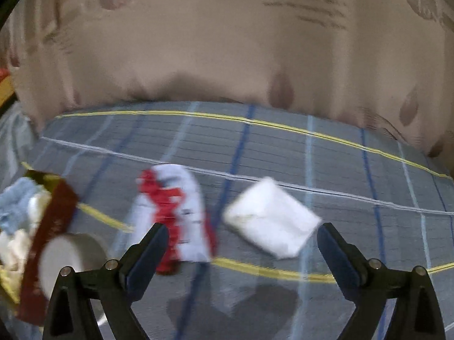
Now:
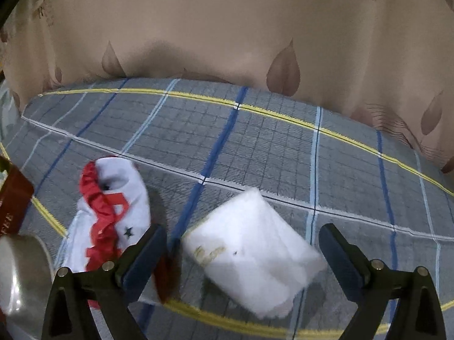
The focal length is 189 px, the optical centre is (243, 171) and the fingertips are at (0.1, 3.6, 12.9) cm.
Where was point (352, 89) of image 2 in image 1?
[335, 98]
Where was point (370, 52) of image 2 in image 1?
[347, 67]
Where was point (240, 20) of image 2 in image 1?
[243, 52]
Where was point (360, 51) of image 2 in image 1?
[339, 68]
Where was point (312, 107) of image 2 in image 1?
[305, 117]
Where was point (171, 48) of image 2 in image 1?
[189, 76]
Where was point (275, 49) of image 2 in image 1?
[273, 73]
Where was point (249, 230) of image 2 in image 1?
[268, 206]
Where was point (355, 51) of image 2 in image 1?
[334, 68]
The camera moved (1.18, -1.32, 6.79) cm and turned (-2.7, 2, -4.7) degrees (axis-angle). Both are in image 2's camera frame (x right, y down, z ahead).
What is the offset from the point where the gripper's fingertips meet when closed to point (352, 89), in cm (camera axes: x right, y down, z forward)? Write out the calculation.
Same point in image 1: (335, 98)
Lens distortion: too large to triangulate
Depth by eye: about 20.6 cm
Right of the camera: about 14.6 cm
Down from the camera: about -11.0 cm
From the fingertips = (right, down, depth) - fingertips = (14.6, -11.0, 20.6) - (0.1, 3.6, 12.9) = (14.5, -14.6, 7.7) cm
Would the fingertips close on that exact spot? no
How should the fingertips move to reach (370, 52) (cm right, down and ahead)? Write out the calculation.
Same point in image 1: (347, 67)
Lens distortion: too large to triangulate
Depth by eye: about 15.8 cm
Right of the camera: about 15.8 cm
Down from the camera: about -14.8 cm
From the fingertips = (right, down, depth) - fingertips = (15.8, -14.8, 15.8) - (0.1, 3.6, 12.9) = (15.7, -18.4, 2.9) cm
Would the fingertips close on that exact spot? no
